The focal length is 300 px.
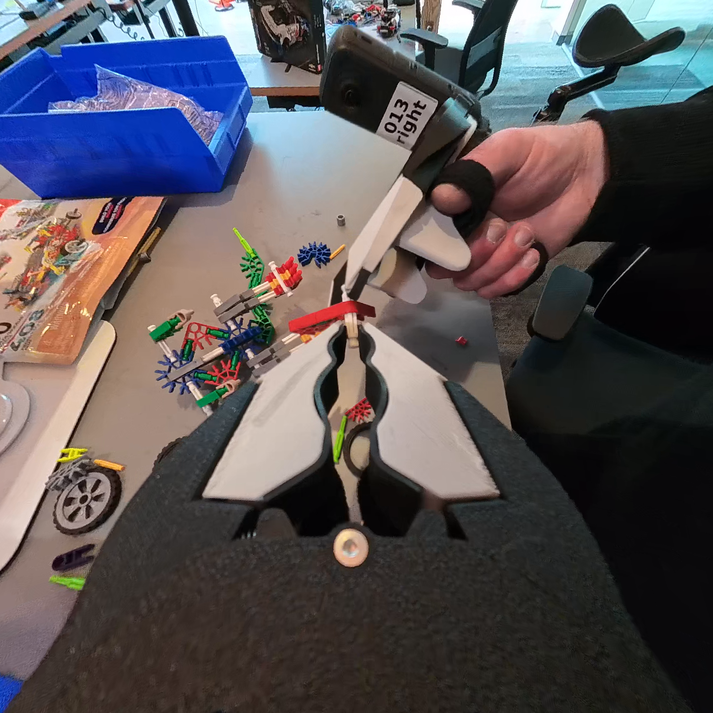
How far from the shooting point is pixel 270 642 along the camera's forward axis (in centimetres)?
4.1

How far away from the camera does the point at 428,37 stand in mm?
1402

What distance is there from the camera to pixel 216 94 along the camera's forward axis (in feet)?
1.524

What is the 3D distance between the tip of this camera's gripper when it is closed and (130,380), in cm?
24.9

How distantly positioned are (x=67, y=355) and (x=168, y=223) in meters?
0.202

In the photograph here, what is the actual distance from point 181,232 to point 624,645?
46.6cm

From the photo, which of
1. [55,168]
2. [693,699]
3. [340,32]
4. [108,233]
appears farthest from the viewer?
[55,168]

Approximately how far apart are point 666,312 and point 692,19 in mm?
3995

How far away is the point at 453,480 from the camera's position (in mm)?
66

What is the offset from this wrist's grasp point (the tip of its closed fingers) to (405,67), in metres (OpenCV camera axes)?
(0.031, -0.170, 0.041)

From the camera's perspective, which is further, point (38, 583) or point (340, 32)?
point (38, 583)

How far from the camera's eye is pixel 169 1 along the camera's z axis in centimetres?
237.4

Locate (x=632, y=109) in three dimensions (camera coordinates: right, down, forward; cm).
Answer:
(18.0, -16.2, 19.6)

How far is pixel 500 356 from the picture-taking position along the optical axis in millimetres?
1323

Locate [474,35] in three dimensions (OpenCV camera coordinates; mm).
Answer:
(556, -1507, 1406)

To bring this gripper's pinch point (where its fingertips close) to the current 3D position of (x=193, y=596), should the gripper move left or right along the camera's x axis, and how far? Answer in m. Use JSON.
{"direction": "left", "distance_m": 0.025}

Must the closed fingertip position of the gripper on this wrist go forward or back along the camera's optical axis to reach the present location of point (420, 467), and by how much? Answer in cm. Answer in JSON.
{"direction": "back", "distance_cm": 8.3}

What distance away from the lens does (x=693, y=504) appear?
167mm

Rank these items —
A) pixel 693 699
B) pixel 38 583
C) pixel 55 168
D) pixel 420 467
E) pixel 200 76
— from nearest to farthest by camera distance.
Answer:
pixel 420 467 < pixel 693 699 < pixel 38 583 < pixel 55 168 < pixel 200 76

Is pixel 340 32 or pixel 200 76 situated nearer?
pixel 340 32

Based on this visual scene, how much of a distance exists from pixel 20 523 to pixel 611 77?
2.576 feet

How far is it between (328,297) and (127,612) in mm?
288

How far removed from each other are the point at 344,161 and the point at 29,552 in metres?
0.523

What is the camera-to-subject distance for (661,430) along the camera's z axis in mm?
205

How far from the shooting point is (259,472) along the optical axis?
0.222ft

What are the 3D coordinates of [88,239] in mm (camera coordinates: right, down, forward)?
(-322, -141, 360)

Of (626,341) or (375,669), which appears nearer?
(375,669)
